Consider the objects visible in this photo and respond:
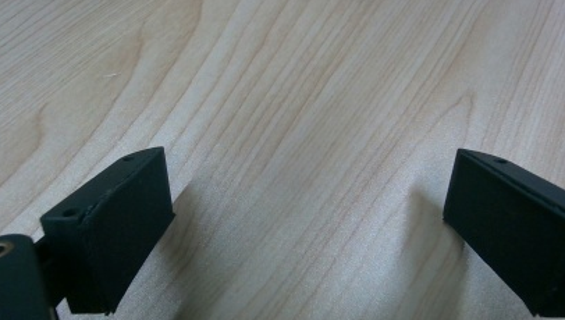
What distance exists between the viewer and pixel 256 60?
126 mm

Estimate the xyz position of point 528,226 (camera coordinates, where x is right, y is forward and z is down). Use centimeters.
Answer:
(4.9, 6.0, 1.3)

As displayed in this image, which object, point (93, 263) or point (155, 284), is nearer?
point (93, 263)

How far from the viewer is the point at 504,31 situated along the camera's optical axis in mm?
133

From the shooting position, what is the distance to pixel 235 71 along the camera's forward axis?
123 mm

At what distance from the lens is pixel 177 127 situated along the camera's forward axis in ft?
0.370

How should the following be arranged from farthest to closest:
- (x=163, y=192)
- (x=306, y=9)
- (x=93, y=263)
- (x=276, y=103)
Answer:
(x=306, y=9), (x=276, y=103), (x=163, y=192), (x=93, y=263)

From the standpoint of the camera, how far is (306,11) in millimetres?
137

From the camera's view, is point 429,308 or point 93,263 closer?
point 93,263

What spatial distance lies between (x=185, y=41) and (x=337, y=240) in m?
0.103

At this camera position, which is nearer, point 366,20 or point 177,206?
point 177,206

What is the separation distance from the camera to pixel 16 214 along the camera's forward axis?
0.099 m

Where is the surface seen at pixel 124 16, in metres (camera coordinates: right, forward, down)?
(-0.072, 0.137, -0.066)

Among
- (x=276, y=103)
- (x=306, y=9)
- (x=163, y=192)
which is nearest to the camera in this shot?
(x=163, y=192)

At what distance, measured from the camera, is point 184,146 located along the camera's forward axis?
109 mm

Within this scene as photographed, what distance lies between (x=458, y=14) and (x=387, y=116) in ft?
0.224

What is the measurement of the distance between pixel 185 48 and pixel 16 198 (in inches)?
3.26

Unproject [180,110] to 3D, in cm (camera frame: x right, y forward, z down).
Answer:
(-3.9, 11.6, -1.9)

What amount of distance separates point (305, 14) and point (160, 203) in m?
0.105

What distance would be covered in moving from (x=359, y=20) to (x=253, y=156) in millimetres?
81

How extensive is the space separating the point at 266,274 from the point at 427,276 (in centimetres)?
4.9

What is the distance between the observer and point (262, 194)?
10.2 centimetres

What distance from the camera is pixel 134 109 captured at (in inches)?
4.57
